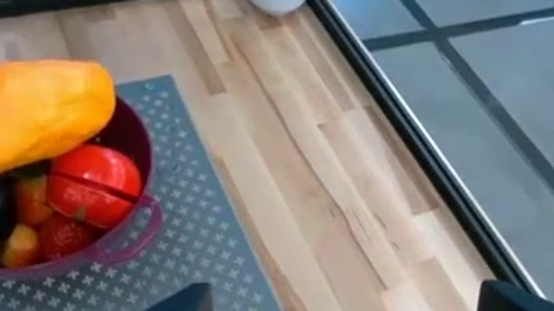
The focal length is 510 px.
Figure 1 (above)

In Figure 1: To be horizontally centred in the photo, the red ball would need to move right.
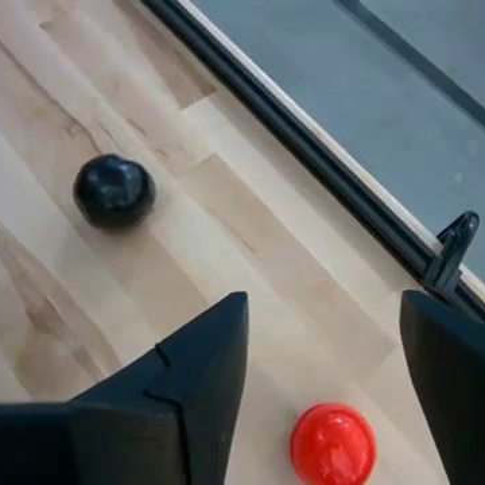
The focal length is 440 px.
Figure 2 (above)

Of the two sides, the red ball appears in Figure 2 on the right.
